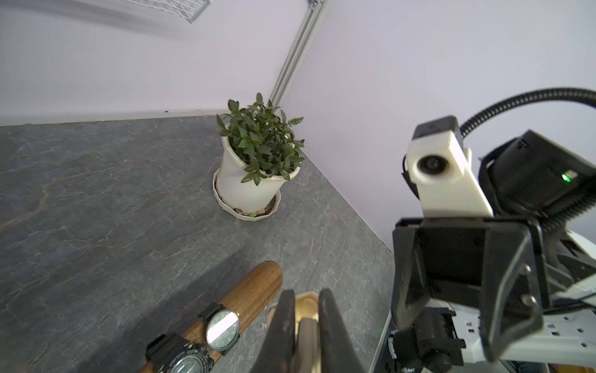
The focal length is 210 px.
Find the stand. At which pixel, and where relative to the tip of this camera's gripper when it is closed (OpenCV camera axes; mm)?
(258, 283), offset (-63, 89, 218)

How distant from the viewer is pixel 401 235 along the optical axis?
0.178m

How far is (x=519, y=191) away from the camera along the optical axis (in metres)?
0.178

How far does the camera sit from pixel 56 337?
0.245m

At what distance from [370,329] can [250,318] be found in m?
0.312

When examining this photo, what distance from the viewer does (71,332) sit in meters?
0.253

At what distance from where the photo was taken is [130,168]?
0.411 meters

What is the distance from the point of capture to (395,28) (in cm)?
58.0

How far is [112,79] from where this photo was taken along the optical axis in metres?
0.440

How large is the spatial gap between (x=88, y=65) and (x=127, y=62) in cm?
6.4

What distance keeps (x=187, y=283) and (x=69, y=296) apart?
0.136 meters

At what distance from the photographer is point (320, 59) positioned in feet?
2.355

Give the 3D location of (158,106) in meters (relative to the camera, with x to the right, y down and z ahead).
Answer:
(-0.374, -0.191, 0.549)

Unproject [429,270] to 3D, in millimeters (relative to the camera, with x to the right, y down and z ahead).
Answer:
(110, 69, 178)

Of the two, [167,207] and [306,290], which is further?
[306,290]

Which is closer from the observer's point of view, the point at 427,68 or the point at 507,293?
the point at 507,293

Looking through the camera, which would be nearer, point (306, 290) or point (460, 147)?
point (460, 147)

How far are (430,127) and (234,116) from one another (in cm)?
31.6
